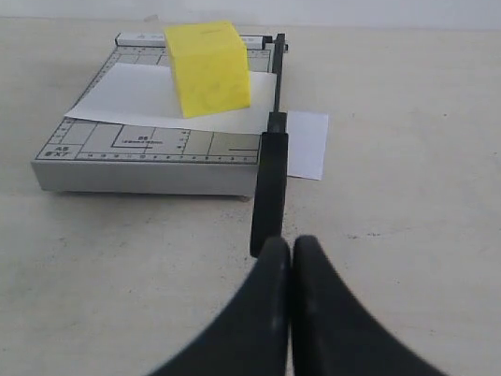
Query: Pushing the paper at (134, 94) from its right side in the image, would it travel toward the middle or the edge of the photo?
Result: The edge.
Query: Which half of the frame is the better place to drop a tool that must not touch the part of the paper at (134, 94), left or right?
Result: Right.
